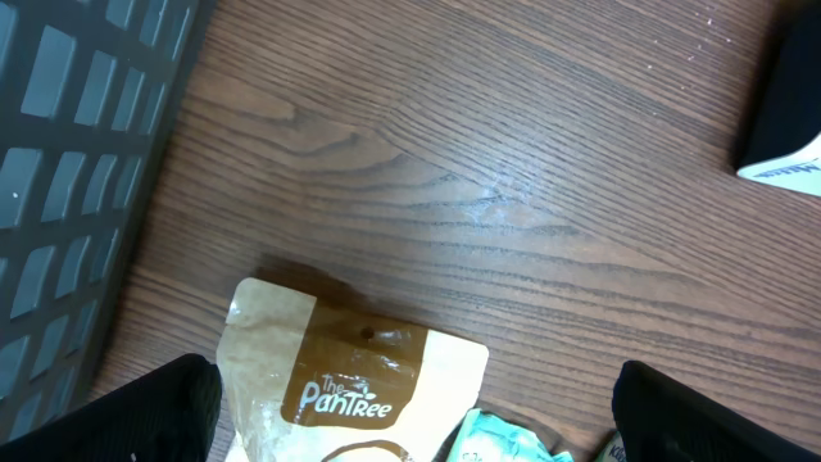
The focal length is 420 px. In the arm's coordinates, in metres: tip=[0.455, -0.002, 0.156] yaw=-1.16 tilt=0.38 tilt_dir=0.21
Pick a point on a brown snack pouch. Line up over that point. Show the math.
Brown snack pouch: at (352, 384)
Where the gripper would land: (389, 266)
Gap right in the image ≈ -0.021 m
Gap up in the image ≈ -0.061 m
Image right, in the arm's axes = (cos(yaw), sin(yaw)) = (cos(-1.16), sin(-1.16)) = (0.399, -0.917)
Image up, in the arm's axes = (-sin(yaw), cos(yaw)) = (0.917, 0.399)
Move = gap right × image right + gap up × image up = -0.021 × (0.399, -0.917) + (-0.061) × (0.917, 0.399) = (-0.064, -0.005) m
Goal = tip + move = (0.455, -0.002) + (-0.064, -0.005) = (0.391, -0.007) m
Length of the move = √((-0.064)² + (-0.005)²) = 0.064 m
Lined up before moving (within 0.02 m)? 0.064 ≥ 0.02, so no
